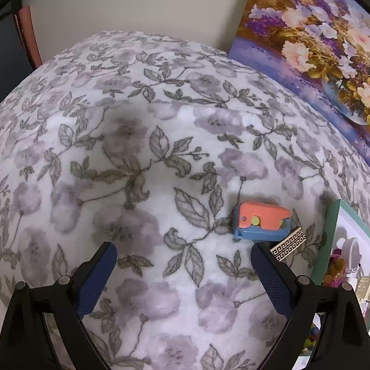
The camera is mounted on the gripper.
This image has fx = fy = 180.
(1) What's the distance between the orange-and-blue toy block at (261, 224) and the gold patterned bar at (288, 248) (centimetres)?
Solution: It's about 4.9 centimetres.
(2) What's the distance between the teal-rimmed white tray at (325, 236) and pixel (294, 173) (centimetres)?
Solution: It's about 10.7 centimetres.
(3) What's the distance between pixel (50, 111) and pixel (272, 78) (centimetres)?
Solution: It's about 48.5 centimetres.
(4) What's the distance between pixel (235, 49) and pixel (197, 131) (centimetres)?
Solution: It's about 30.1 centimetres.
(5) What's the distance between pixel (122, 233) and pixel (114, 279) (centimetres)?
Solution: It's about 5.2 centimetres.
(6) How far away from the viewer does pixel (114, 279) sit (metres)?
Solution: Maybe 0.151 metres.
